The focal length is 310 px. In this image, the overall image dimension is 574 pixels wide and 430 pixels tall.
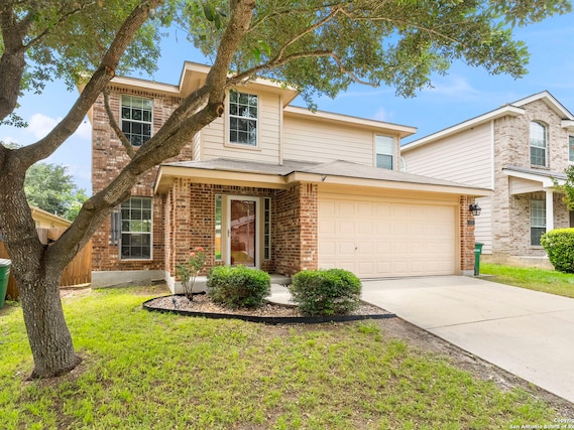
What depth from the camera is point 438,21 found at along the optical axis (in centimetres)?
488

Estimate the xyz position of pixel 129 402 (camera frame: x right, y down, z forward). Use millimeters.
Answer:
(-1479, 1759, 2870)

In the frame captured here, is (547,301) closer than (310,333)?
No

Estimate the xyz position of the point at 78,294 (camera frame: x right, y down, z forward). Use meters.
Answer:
(-5.47, 2.08, 7.95)

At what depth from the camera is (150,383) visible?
10.4ft

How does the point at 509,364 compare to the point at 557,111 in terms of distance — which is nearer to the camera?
the point at 509,364

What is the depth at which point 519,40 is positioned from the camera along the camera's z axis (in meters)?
4.93

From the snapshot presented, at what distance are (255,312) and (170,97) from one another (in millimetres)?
7477

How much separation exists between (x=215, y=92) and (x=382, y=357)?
360 centimetres

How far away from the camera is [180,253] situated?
7.29 m

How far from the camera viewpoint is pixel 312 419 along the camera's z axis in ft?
8.89

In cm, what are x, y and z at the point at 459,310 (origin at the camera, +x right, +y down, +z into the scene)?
(314, 175, 587)

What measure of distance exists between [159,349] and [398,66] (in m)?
6.22

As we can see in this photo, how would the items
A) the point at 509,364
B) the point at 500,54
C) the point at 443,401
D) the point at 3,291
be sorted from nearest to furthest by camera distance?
1. the point at 443,401
2. the point at 509,364
3. the point at 500,54
4. the point at 3,291

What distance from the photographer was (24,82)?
5842 millimetres

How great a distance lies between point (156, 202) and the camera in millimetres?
9407

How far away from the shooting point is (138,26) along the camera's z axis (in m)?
3.81

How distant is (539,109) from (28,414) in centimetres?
1916

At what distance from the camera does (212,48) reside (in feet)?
20.8

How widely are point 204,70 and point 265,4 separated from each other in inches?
160

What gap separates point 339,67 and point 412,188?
404cm

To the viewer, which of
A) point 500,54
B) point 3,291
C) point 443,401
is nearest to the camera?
point 443,401

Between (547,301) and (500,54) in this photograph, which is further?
(547,301)
